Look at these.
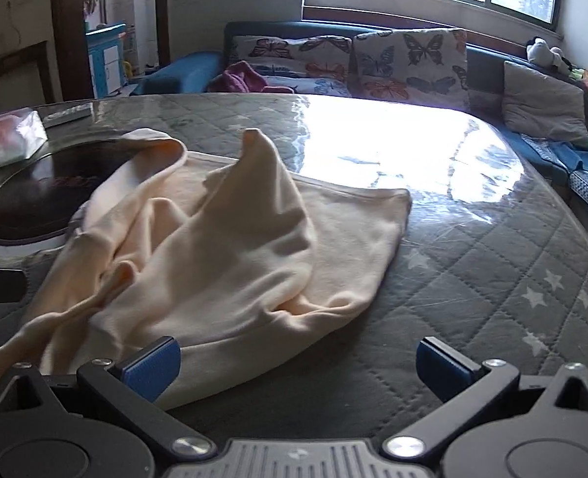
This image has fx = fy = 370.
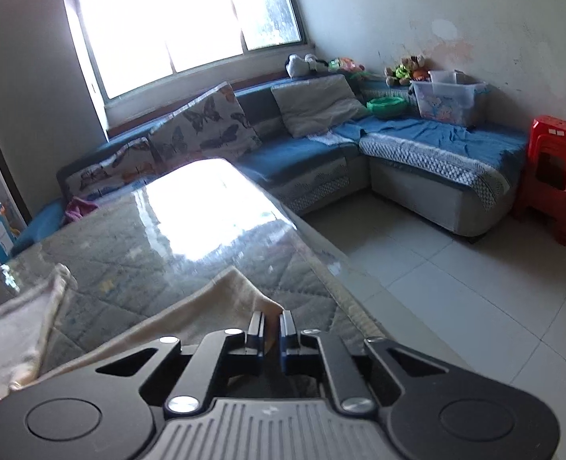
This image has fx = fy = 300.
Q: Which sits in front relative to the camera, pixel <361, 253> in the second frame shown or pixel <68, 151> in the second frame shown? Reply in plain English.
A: That would be pixel <361, 253> in the second frame shown.
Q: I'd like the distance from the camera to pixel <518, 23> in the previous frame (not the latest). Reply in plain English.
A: Depth: 205.9 centimetres.
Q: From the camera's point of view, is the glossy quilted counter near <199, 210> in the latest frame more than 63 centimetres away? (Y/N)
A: N
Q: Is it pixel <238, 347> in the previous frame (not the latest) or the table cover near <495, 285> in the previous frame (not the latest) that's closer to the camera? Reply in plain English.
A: Looks like pixel <238, 347> in the previous frame (not the latest).
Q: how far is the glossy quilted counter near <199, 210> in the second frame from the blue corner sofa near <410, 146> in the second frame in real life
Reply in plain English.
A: Close to 121.6 centimetres.
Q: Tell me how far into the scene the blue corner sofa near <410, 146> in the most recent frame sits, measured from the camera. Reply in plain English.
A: I'd say 128.3 centimetres.
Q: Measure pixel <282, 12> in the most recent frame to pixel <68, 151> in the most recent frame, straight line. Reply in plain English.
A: Estimated: 242.2 centimetres.
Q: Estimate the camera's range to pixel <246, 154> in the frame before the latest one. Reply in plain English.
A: It's roughly 26.6 centimetres from the lens.
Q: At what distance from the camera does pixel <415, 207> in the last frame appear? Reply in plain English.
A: Looks like 138.3 centimetres.
